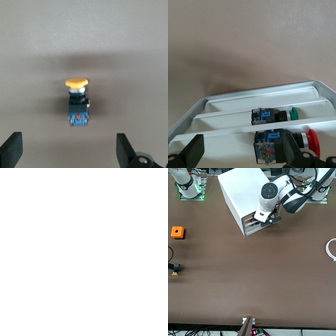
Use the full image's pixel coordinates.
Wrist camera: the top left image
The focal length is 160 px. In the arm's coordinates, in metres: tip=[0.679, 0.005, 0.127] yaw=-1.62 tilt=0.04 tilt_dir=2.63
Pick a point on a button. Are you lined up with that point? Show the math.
Button: pixel (77, 99)
Where the gripper would land: (75, 104)
Gap right in the picture ≈ 0.003 m
Gap up in the picture ≈ 0.007 m
Picture right, in the arm's axes = (cos(yaw), sin(yaw)) = (cos(-1.62), sin(-1.62)) = (-0.049, -0.999)
Picture up, in the arm's axes = (-sin(yaw), cos(yaw)) = (0.999, -0.049)
Move = gap right × picture right + gap up × picture up = 0.003 × (-0.049, -0.999) + 0.007 × (0.999, -0.049) = (0.007, -0.003) m
Target = tip + move = (0.679, 0.005) + (0.007, -0.003) = (0.686, 0.002) m
Length of the move = √(0.007² + (-0.003)²) = 0.008 m
Lined up (within 0.02 m)? 0.008 < 0.02, so yes
